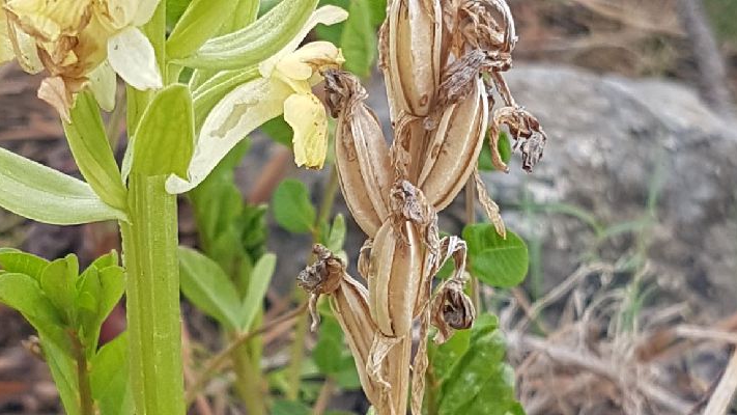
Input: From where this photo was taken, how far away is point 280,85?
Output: About 18.2cm.
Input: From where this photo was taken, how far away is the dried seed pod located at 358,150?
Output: About 16.9cm.
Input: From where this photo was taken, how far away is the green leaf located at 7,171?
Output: About 18.3cm.
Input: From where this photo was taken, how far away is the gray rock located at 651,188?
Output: About 38.6cm.
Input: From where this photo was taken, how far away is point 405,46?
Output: About 16.5cm.
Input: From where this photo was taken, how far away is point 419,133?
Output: About 17.1cm.
